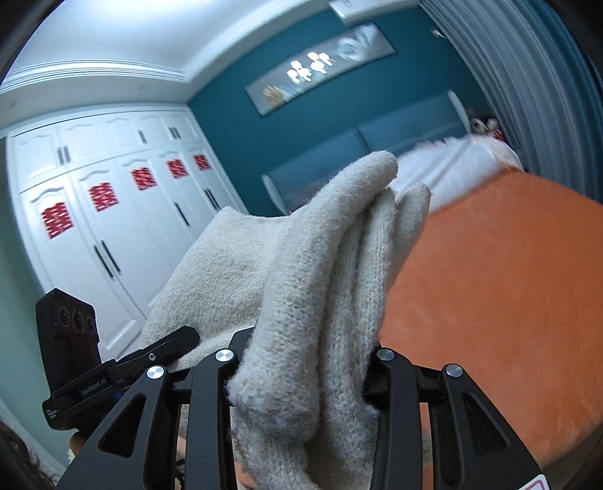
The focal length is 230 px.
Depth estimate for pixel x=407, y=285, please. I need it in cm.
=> 70.2 centimetres
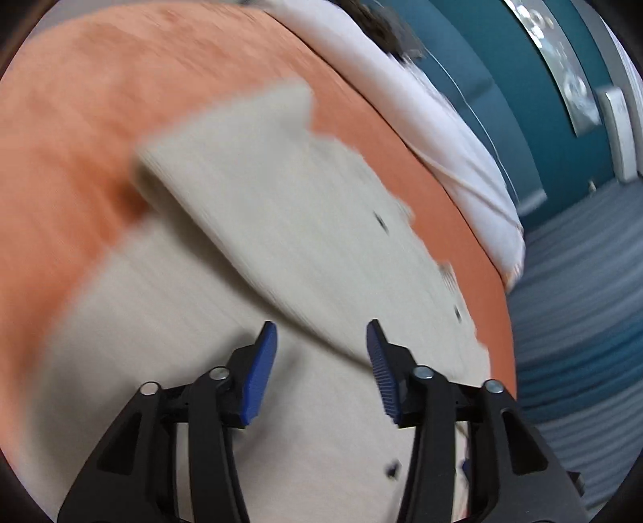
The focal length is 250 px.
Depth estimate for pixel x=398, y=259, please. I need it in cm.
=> 28.1 centimetres
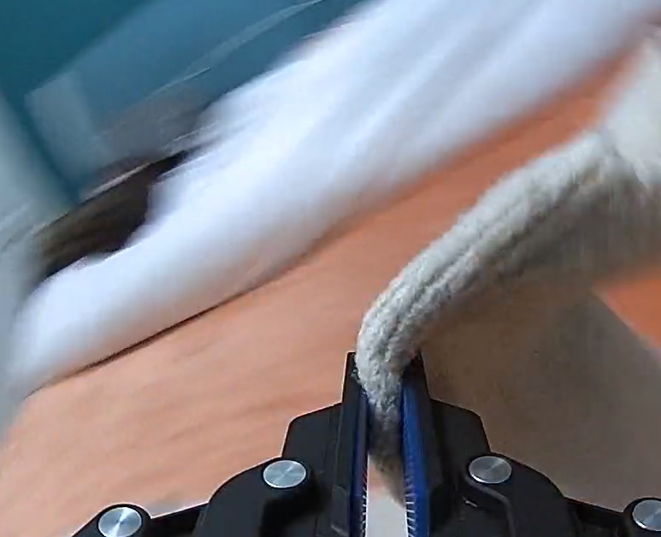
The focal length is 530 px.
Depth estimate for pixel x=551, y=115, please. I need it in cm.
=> 71.7 centimetres
